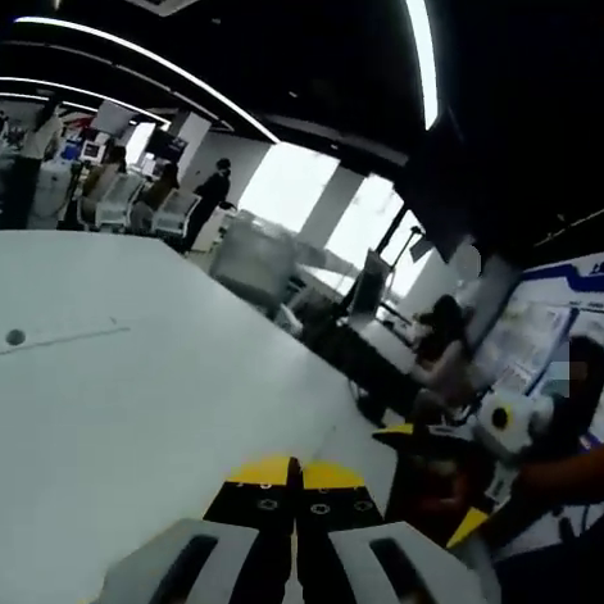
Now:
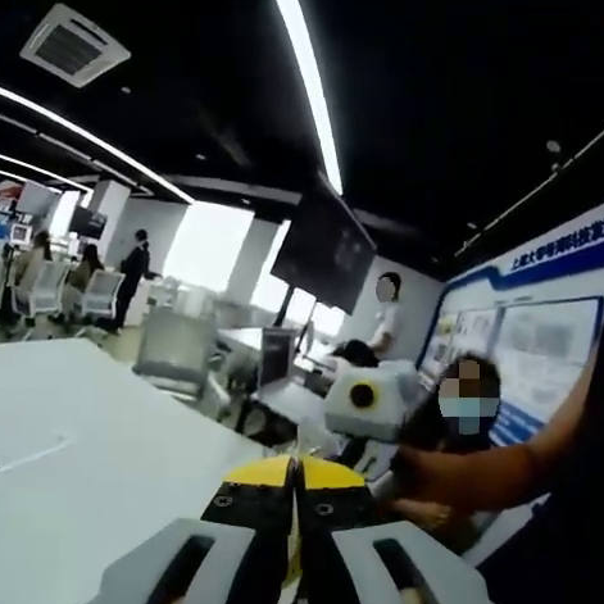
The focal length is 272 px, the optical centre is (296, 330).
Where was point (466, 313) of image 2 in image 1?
[538, 306]
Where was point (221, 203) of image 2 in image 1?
[307, 146]
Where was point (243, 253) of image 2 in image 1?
[323, 199]
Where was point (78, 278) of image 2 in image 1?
[151, 197]
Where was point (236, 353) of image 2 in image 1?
[310, 288]
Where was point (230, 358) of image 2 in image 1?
[302, 292]
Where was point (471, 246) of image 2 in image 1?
[553, 240]
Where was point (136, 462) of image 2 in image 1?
[203, 361]
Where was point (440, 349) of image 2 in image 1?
[504, 335]
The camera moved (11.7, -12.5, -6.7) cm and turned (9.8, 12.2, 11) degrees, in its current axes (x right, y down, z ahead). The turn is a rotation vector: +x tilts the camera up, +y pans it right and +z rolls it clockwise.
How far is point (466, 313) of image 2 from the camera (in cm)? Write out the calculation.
Match in image 1: (538, 306)
Lens distortion: too large to triangulate
Estimated depth ≈ 286.4 cm
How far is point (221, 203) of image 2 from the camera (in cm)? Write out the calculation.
Match in image 1: (307, 146)
Lens distortion: too large to triangulate
Estimated depth ≈ 498.3 cm
